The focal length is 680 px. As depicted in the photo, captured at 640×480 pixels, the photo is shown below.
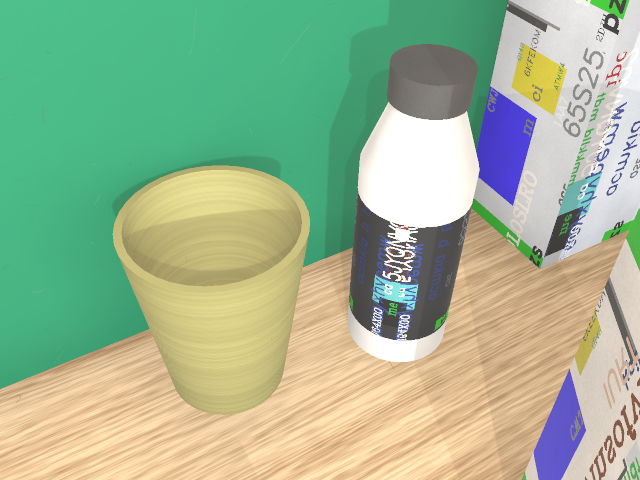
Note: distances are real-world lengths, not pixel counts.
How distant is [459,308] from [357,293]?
0.211 ft

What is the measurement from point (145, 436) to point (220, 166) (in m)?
0.11

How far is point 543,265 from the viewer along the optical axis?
1.155 ft

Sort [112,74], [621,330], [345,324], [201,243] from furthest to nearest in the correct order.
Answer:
[345,324] > [201,243] > [112,74] > [621,330]

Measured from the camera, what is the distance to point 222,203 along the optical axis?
27.8 cm

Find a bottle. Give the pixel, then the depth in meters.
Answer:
(413,204), 0.246 meters

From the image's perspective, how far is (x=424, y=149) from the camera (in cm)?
23.8

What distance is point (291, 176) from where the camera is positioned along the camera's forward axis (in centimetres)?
30.8

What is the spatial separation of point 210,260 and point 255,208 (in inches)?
1.36

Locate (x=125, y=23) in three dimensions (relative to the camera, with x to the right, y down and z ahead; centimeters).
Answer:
(-6.4, -7.2, 22.6)

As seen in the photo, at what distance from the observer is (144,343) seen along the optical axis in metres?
0.31

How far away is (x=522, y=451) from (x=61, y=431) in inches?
7.33

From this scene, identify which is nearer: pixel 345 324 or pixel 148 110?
pixel 148 110

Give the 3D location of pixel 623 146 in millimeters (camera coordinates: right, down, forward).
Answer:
(142, -44, 320)

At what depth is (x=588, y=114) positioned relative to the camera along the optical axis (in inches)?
11.51

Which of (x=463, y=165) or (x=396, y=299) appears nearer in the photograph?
(x=463, y=165)

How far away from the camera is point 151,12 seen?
0.23 metres

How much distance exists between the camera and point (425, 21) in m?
0.29
